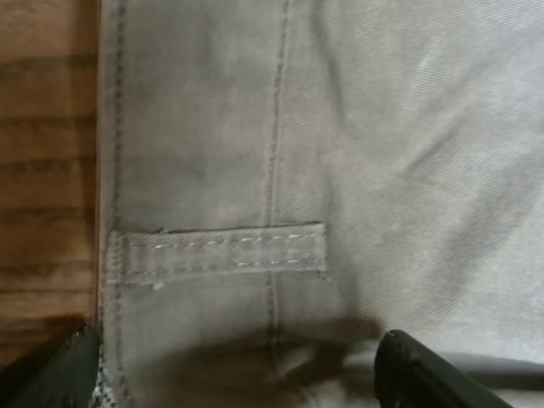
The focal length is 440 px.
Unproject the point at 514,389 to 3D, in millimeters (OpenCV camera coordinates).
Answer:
(69, 53, 132)

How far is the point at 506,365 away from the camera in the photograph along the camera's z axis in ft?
0.421

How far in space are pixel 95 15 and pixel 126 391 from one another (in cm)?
8.4

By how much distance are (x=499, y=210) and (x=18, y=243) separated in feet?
0.386

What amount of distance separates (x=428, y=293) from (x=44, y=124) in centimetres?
10.0

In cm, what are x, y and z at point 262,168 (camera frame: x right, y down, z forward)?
(-0.2, -0.8, 10.2)

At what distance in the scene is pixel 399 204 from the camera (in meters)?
0.112

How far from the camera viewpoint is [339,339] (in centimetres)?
11.2

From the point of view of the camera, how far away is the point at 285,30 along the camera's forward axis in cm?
9.9

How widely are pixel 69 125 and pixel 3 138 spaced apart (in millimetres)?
13

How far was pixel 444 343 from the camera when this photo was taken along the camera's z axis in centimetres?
12.1

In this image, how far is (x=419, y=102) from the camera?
0.110 m

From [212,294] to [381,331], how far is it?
4.5 centimetres

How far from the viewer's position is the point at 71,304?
95mm

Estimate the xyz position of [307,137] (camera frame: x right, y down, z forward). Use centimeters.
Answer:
(0.8, -1.6, 10.4)

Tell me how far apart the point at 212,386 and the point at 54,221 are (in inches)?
2.10

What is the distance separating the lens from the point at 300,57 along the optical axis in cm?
10.1

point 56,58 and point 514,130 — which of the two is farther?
point 514,130

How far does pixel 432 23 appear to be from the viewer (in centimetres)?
10.9
